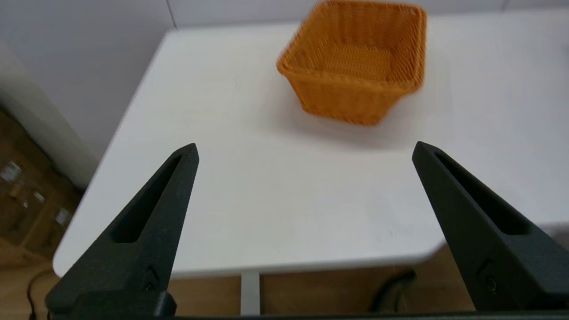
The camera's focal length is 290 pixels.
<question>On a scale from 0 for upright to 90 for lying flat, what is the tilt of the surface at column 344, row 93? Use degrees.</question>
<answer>approximately 21 deg</answer>
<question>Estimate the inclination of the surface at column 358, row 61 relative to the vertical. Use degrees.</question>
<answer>approximately 87 deg</answer>
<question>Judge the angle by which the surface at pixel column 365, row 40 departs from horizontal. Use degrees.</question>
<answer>approximately 89 deg</answer>
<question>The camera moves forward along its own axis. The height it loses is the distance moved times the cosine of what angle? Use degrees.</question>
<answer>approximately 42 deg</answer>
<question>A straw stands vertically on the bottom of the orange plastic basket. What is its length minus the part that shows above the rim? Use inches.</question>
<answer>approximately 4 inches</answer>
